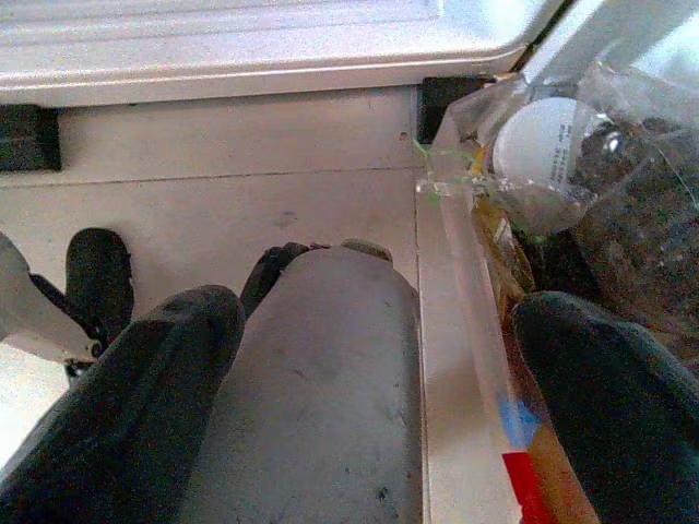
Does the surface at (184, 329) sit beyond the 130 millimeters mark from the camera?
Nope
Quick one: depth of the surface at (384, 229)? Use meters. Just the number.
0.516
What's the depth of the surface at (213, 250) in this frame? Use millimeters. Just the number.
521
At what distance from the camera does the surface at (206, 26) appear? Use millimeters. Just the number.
400
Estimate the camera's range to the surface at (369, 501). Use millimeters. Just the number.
93
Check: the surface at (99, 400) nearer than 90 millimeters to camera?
Yep
